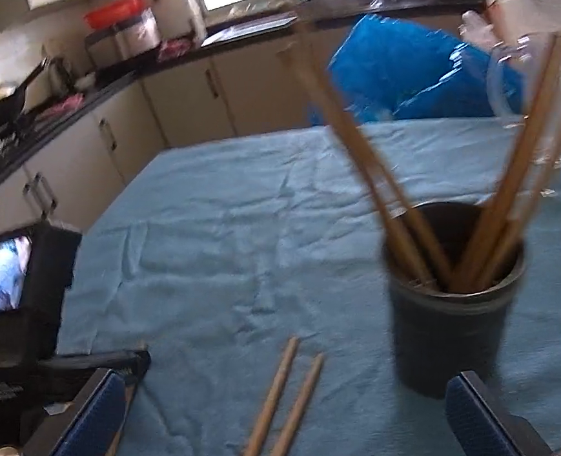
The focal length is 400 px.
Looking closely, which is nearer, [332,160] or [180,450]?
[180,450]

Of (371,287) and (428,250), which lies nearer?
(428,250)

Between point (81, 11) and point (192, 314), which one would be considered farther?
point (81, 11)

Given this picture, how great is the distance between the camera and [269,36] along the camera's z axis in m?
1.39

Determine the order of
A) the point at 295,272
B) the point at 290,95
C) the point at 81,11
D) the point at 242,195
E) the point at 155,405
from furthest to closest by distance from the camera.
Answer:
1. the point at 81,11
2. the point at 290,95
3. the point at 242,195
4. the point at 295,272
5. the point at 155,405

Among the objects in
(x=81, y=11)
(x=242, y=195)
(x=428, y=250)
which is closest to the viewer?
(x=428, y=250)

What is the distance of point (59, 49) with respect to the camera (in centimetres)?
173.5

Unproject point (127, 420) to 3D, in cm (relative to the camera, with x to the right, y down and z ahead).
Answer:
(-12.0, 14.7, 26.5)

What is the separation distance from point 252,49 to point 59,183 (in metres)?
0.86

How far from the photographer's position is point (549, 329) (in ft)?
0.77

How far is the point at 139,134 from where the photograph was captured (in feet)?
5.24

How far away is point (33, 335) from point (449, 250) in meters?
0.24

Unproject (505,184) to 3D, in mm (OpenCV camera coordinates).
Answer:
(124, -26, 193)

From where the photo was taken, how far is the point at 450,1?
1192 mm

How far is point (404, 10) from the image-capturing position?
1222mm

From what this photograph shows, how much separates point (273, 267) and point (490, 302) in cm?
22.9

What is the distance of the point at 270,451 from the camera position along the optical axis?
223mm

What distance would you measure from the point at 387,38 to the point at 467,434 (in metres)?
0.80

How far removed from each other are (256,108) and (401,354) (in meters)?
1.49

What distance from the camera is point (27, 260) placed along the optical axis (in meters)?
0.18

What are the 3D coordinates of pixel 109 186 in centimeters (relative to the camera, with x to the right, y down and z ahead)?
(-64.8, -16.6, 140.6)

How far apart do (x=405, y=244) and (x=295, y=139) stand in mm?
417

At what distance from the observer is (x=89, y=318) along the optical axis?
37.5cm
